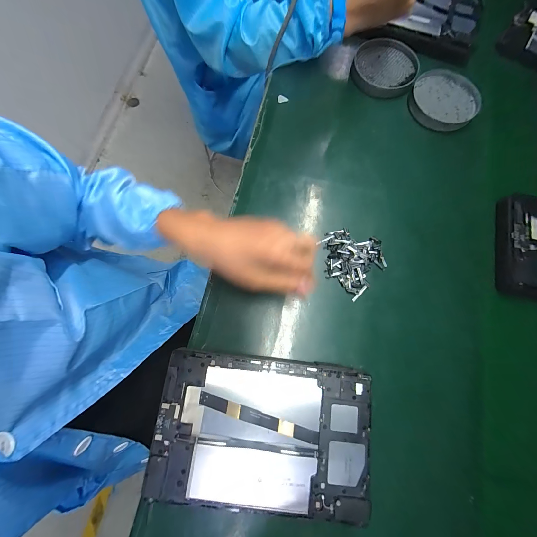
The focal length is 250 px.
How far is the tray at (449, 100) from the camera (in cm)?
43.8
